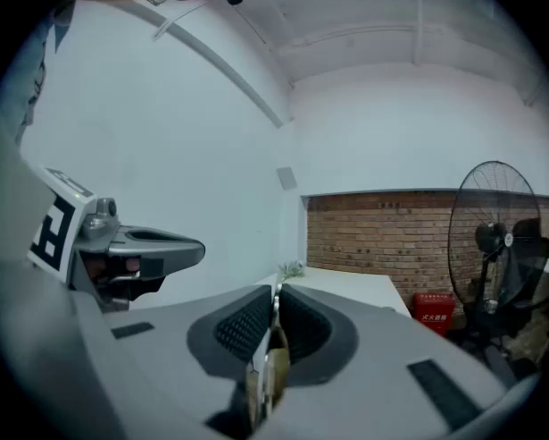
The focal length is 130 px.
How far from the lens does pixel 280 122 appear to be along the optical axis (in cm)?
120.5

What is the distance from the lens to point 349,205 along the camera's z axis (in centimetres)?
118.8

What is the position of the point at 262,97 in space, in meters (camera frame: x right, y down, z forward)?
(-0.100, -1.078, 0.937)

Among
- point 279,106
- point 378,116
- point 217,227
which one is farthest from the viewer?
point 279,106

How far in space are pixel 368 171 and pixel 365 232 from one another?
0.544m

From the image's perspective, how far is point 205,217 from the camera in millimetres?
630

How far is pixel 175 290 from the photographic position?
46.4 cm

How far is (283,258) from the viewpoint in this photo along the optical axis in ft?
4.098

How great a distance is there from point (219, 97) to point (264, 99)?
1.600 ft

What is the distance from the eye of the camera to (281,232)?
49.53 inches

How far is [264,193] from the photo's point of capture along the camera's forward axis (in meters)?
1.057

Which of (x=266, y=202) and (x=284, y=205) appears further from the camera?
(x=284, y=205)

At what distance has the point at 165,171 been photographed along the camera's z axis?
1.496 ft

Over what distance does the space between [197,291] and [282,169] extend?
110.4cm

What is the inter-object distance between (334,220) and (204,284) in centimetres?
118.2

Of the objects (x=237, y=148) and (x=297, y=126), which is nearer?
(x=237, y=148)

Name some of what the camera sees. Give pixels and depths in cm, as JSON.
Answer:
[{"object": "white table", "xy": [361, 291], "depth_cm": 64.3}]

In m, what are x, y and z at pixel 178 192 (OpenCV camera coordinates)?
(-0.421, -0.118, 0.510)
